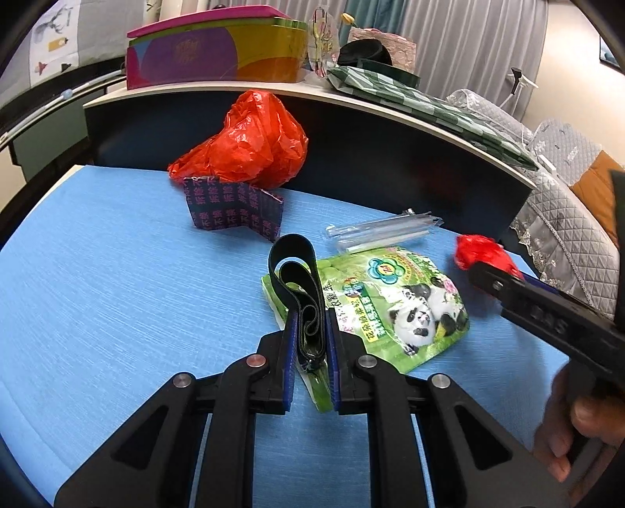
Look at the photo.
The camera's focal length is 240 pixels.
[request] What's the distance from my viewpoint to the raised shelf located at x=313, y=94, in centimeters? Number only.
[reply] 16.9
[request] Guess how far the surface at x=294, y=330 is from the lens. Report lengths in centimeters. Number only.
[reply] 9.6
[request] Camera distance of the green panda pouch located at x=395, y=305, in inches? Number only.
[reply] 5.7
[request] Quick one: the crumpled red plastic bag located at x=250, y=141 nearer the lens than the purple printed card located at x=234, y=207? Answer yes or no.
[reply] Yes.
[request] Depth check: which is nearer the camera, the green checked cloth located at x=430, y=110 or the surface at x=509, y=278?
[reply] surface at x=509, y=278
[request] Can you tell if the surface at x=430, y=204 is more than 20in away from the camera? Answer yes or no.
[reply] No.
